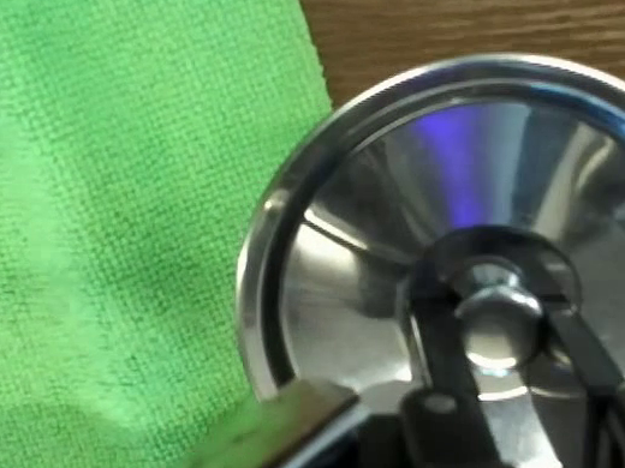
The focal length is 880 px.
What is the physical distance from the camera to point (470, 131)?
0.566 ft

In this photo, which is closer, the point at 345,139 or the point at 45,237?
the point at 345,139

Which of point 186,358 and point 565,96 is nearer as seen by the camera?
point 565,96

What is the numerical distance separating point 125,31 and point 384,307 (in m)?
0.09

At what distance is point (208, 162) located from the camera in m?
0.22

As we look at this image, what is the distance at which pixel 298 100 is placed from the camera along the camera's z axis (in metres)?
0.22

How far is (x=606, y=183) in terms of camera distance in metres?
0.17

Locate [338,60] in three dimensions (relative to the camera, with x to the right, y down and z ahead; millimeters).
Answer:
(7, -42, 218)

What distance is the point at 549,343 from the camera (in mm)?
159

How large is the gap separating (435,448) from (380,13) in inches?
5.01

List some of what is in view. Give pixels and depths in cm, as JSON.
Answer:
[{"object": "lid", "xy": [370, 197], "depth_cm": 17.8}, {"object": "ball knob", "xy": [500, 329], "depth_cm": 16.7}]

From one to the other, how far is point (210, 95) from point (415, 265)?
0.236ft

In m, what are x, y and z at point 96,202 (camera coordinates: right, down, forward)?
(-0.051, -0.007, 0.213)

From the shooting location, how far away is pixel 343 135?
0.17m

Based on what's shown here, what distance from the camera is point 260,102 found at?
0.716 ft

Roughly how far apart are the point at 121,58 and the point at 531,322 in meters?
0.11

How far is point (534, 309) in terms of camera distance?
0.17 m

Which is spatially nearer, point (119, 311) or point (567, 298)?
point (567, 298)
